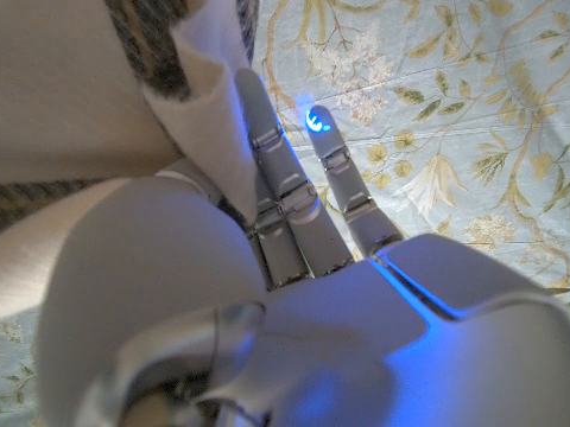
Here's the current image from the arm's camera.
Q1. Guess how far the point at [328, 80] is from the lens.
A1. 42.4 cm.

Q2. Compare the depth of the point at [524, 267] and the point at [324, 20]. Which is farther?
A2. The point at [524, 267].

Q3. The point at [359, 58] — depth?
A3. 41.7 cm.

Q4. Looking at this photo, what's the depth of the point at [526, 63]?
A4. 43.3 cm.

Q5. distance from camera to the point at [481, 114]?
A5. 44.9 cm.

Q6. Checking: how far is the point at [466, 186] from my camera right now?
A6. 48.7 cm.

